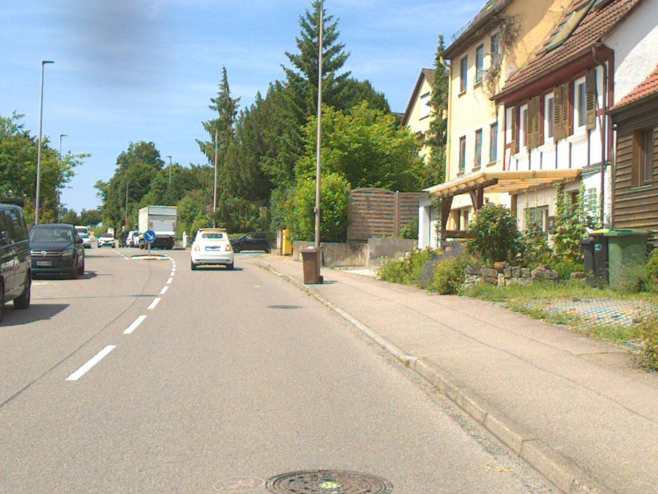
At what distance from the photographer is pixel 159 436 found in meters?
7.11

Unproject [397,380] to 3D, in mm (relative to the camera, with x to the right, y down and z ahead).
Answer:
(705, 1306, 9925)

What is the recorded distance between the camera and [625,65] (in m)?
20.1

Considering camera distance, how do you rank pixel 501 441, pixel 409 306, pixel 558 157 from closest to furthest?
pixel 501 441 → pixel 409 306 → pixel 558 157

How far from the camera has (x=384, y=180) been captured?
140 feet

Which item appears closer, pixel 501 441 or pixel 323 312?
pixel 501 441

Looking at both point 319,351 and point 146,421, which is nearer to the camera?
point 146,421

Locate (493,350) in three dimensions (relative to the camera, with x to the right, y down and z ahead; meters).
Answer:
(1.87, 1.12, 11.01)

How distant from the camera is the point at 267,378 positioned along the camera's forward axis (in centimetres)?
992

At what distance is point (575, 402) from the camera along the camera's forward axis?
7.86 metres

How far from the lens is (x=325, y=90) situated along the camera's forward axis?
5097 cm

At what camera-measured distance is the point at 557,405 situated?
778 centimetres

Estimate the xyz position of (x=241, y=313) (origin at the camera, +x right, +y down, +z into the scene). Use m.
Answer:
(-1.60, 1.16, 17.50)

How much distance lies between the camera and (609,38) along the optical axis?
65.7ft

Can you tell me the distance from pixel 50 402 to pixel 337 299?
12227 mm

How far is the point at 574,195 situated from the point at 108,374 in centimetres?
1480

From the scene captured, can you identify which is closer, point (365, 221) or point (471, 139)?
point (471, 139)

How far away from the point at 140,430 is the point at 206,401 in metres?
1.31

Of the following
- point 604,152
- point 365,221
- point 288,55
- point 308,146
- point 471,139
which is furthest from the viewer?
point 288,55

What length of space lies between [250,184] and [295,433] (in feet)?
154

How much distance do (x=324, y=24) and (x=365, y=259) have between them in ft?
67.2

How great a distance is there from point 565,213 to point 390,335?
305 inches

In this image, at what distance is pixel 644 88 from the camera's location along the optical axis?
18.4 metres
